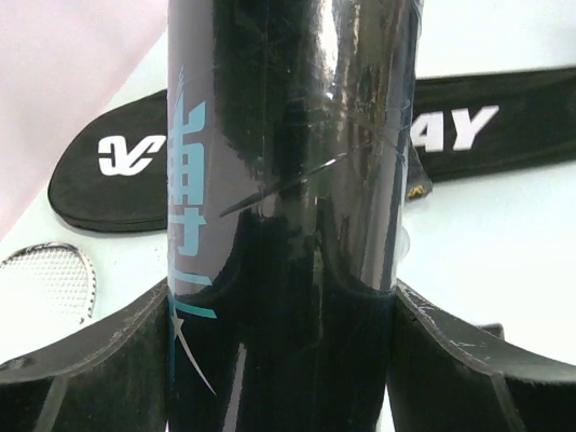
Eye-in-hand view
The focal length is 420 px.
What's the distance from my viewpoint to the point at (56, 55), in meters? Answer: That's 0.621 m.
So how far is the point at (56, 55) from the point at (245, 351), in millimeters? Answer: 673 mm or so.
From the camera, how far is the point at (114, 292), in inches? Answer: Looks like 18.8 in.
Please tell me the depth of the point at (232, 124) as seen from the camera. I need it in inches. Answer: Somewhere near 3.8 in.
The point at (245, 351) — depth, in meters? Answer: Somewhere near 0.098 m.
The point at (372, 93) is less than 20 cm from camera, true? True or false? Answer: true
